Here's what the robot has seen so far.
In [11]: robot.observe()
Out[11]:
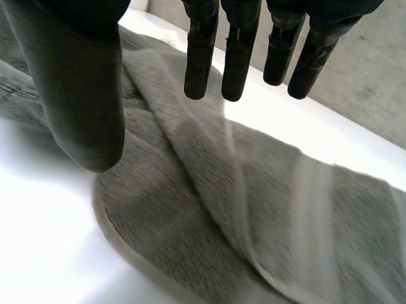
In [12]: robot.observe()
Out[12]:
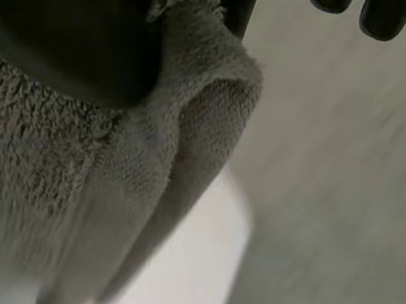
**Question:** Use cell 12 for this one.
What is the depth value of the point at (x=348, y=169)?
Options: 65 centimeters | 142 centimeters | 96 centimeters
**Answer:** 65 centimeters

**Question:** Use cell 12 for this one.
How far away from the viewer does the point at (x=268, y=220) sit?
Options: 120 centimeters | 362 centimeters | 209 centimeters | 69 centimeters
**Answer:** 69 centimeters

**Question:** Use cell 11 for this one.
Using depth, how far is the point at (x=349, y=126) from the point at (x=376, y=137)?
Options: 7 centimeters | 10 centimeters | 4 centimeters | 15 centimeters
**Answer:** 7 centimeters

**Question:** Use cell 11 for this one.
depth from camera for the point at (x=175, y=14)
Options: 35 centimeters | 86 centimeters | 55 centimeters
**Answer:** 86 centimeters

